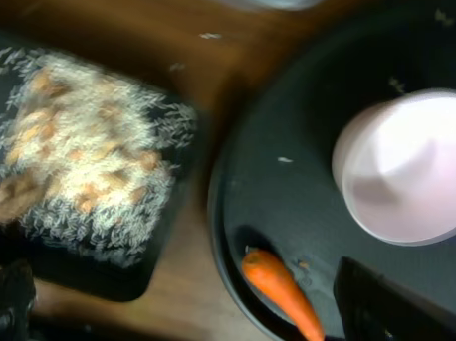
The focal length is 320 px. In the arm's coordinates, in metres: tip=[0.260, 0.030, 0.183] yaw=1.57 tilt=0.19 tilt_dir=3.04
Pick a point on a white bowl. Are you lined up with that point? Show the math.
White bowl: pixel (417, 155)
Spot straight below the gripper: (182, 143)
Offset right in the picture ≈ 0.206 m
Offset up in the picture ≈ -0.009 m
Picture right, in the arm's axes = (cos(yaw), sin(yaw)) = (cos(1.57), sin(1.57)) = (0.001, 1.000)
Picture up, in the arm's axes = (-sin(yaw), cos(yaw)) = (-1.000, 0.001)
Move = offset right × picture right + offset up × picture up = 0.206 × (0.001, 1.000) + (-0.009) × (-1.000, 0.001) = (0.009, 0.206) m
Target = tip + move = (0.260, 0.030) + (0.009, 0.206) = (0.269, 0.236) m
Length of the move = √(0.009² + 0.206²) = 0.206 m
Lined up (within 0.02 m)? 0.206 ≥ 0.02, so no
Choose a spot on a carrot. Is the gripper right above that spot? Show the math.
Carrot: pixel (267, 272)
Spot straight below the gripper: (182, 143)
Offset right in the picture ≈ 0.077 m
Offset up in the picture ≈ -0.115 m
Picture right, in the arm's axes = (cos(yaw), sin(yaw)) = (cos(1.57), sin(1.57)) = (0.001, 1.000)
Picture up, in the arm's axes = (-sin(yaw), cos(yaw)) = (-1.000, 0.001)
Move = offset right × picture right + offset up × picture up = 0.077 × (0.001, 1.000) + (-0.115) × (-1.000, 0.001) = (0.115, 0.077) m
Target = tip + move = (0.260, 0.030) + (0.115, 0.077) = (0.375, 0.107) m
Length of the move = √(0.115² + 0.077²) = 0.138 m
Lined up (within 0.02 m)? 0.138 ≥ 0.02, so no
